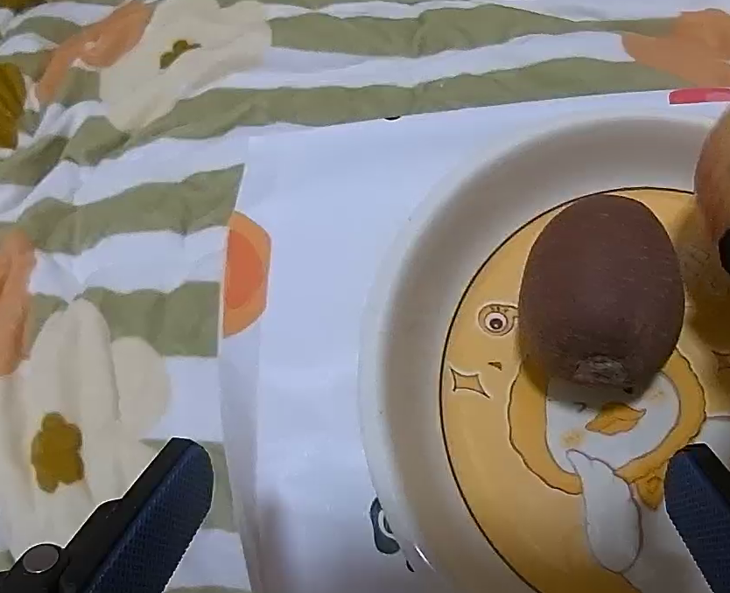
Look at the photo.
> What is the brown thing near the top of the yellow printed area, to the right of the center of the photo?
It is a brown, oval fruit that looks like a kiwi.
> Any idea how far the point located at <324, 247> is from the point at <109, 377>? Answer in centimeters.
approximately 32.0 cm
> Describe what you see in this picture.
A gripper's two dark jaws reach toward a plate with a yellow cartoon design holding a brown oval fruit, with part of another round object at the right edge, all on a white sheet over a striped, flowered cloth.
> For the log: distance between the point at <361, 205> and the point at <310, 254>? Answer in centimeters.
approximately 3.0 cm
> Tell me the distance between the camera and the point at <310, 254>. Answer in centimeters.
approximately 20.4 cm
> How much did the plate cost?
The photo doesn't show what the plate cost, so I can't tell.
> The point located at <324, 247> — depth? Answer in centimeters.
approximately 20.6 cm
